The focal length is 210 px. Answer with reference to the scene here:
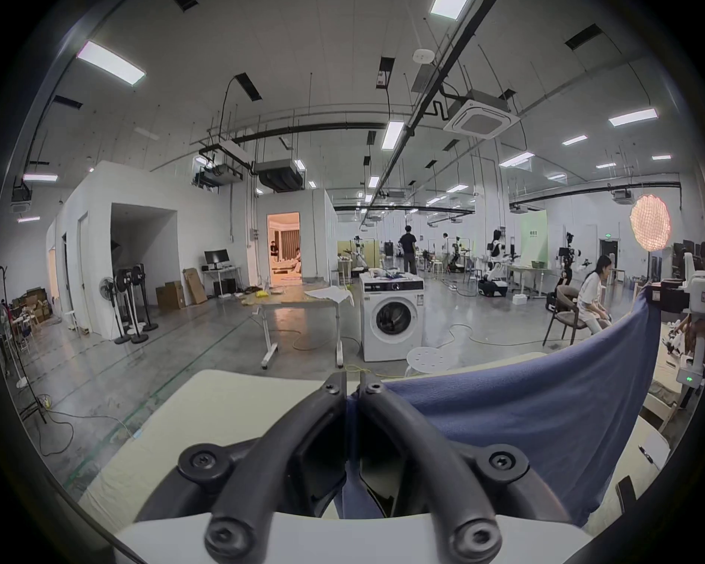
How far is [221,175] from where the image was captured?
4545mm

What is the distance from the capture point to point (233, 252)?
5.784 m

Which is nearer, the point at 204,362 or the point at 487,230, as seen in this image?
the point at 204,362

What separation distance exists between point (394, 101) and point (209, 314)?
6.731m

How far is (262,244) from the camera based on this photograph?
6511mm

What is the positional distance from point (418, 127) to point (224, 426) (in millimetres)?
8015

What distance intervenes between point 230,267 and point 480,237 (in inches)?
313.60

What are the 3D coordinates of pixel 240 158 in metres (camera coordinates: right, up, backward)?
(-2.540, 2.811, -3.829)

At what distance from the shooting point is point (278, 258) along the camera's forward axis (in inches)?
275.95

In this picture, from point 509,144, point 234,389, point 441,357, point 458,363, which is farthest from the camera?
point 509,144

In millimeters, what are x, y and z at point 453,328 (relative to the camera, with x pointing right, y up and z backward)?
(1446, -674, -2769)

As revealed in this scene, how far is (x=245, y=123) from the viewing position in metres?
4.577

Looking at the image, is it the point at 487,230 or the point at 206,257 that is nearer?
the point at 206,257

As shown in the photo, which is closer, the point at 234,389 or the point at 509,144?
the point at 234,389

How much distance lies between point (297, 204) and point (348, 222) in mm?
2248

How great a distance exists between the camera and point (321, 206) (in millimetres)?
6487

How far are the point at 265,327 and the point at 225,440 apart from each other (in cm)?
166.4

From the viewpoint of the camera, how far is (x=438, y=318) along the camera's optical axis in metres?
3.208

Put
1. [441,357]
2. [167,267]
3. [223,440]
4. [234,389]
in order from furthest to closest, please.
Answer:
1. [167,267]
2. [441,357]
3. [234,389]
4. [223,440]

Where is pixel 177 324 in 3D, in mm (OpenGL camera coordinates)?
(-3168, -775, -2920)

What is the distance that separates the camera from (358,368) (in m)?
1.950

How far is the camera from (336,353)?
227.5 centimetres

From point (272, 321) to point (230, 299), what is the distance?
92.71 inches
